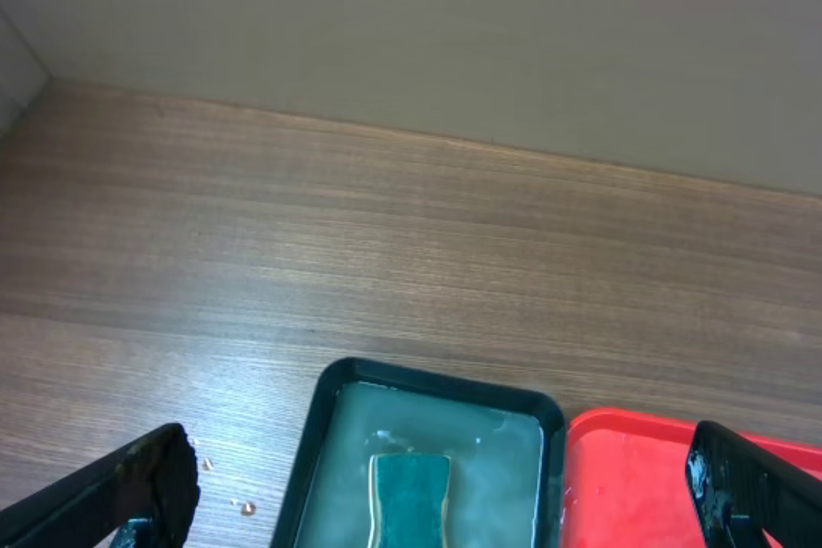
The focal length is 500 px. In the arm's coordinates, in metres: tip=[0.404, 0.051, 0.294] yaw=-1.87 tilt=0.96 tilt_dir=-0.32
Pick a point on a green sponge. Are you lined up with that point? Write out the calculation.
Green sponge: at (408, 474)
Going straight down, the gripper lands at: (428, 518)
Gap right in the picture ≈ -0.015 m
Gap up in the picture ≈ 0.028 m
Picture right, in the arm's axes = (cos(yaw), sin(yaw)) = (cos(-1.87), sin(-1.87)) = (-0.295, -0.956)
Picture up, in the arm's axes = (-sin(yaw), cos(yaw)) = (0.956, -0.295)
Move = gap right × picture right + gap up × picture up = -0.015 × (-0.295, -0.956) + 0.028 × (0.956, -0.295) = (0.031, 0.006) m
New position = tip + move = (0.404, 0.051) + (0.031, 0.006) = (0.435, 0.057) m
Distance to move = √(0.031² + 0.006²) = 0.032 m
Lined up (within 0.02 m)? 0.032 ≥ 0.02, so no
